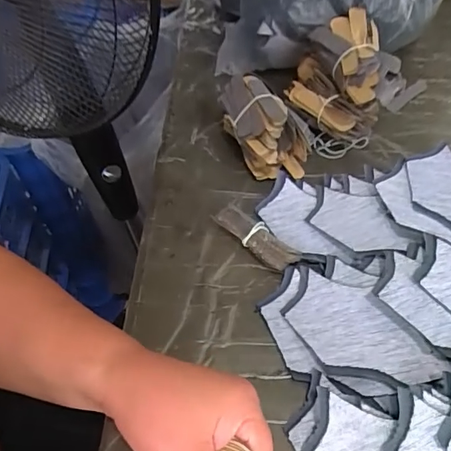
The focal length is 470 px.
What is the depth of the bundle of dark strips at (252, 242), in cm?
44.6
